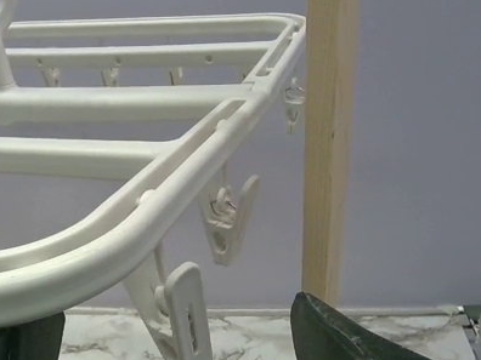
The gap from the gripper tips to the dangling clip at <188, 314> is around 15 mm.
